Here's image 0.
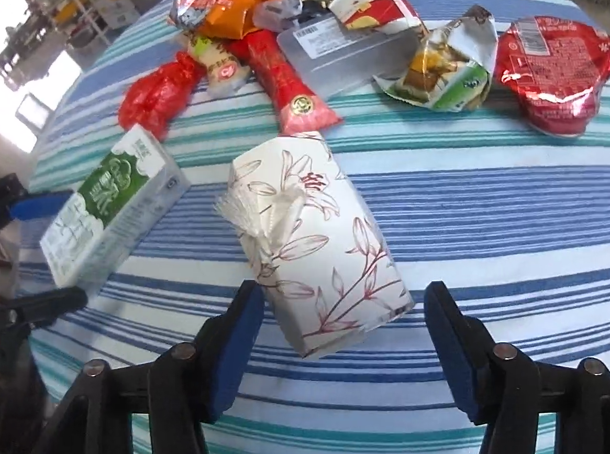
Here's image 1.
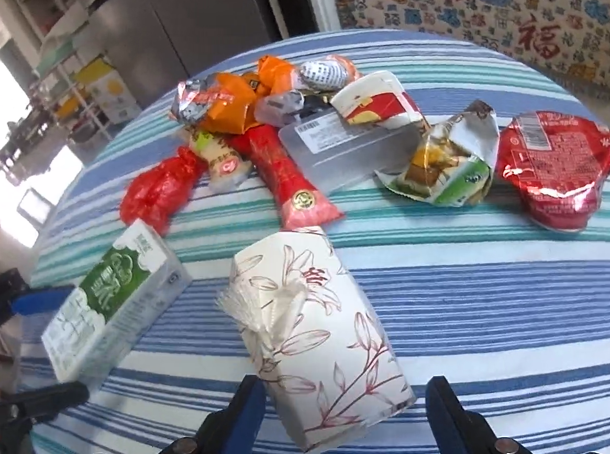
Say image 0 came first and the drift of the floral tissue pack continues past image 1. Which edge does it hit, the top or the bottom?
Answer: the bottom
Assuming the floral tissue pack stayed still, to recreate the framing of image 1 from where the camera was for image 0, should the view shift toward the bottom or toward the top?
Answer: toward the top
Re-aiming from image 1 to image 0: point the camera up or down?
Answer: down
